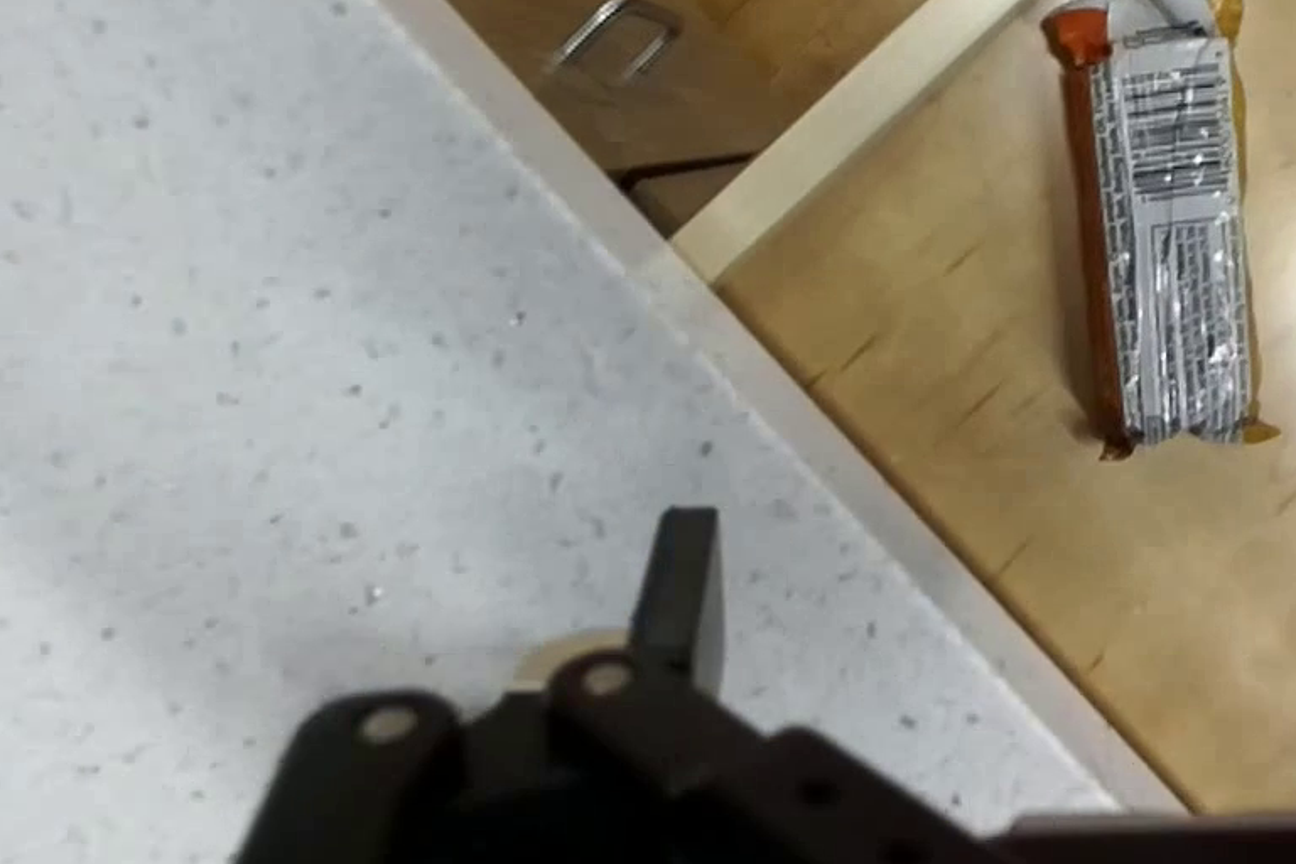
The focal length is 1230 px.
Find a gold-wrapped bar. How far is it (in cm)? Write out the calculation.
Location: (1173, 223)
Opposite edges: (1079, 229), (1241, 207)
Size in the image = √((1241 − 1079)² + (229 − 207)²) = 163 px
Real size ≈ 4.0 cm
Distance from the camera = focal length × real size / size in the image = 1230 × 4.0 / 163 = 30.2 cm
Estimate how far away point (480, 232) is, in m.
0.200
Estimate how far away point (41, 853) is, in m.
0.236
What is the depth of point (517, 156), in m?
0.197
